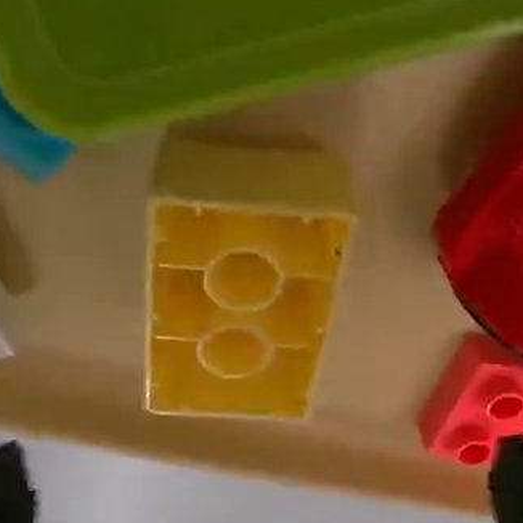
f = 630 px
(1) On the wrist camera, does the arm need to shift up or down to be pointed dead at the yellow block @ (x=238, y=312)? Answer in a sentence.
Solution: In the gripper's camera frame, the direction toward the yellow block @ (x=238, y=312) is up.
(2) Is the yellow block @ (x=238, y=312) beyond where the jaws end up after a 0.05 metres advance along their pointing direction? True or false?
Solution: False.
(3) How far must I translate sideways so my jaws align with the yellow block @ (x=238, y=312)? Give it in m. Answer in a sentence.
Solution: I need to move sideways to line up with the yellow block @ (x=238, y=312), and the move is 0.004 metres left.
